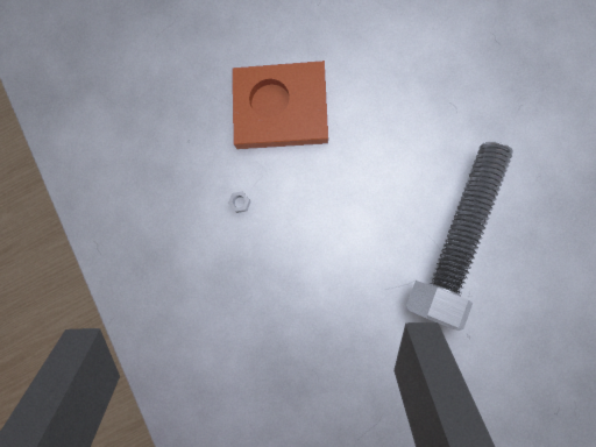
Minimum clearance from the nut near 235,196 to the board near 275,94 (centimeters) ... 3
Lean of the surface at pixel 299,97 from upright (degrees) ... 90
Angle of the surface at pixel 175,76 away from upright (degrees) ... 90
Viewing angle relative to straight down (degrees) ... 8
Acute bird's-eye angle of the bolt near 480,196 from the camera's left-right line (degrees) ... 68
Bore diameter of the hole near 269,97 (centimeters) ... 3
